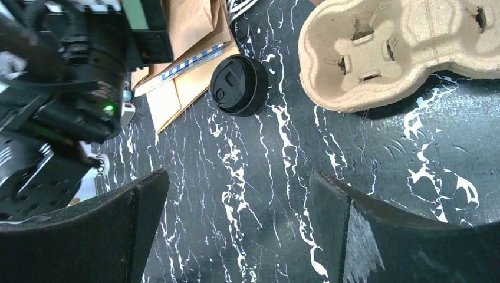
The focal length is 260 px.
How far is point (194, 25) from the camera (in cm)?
37.9
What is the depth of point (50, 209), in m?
0.224
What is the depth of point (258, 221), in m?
0.385
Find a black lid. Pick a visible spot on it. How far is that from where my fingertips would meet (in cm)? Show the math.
Where the fingertips would meet: at (236, 174), depth: about 14.9 cm
Black lid: at (238, 85), depth: about 35.4 cm
Forward = object depth - fingertip depth = 35.4 - 14.9 = 20.5 cm
Right of the fingertips: about -0.9 cm
Down from the fingertips: about -9.8 cm
Distance = sqrt(forward^2 + right^2 + down^2) = sqrt(20.5^2 + (-0.9)^2 + (-9.8)^2) = 22.7 cm
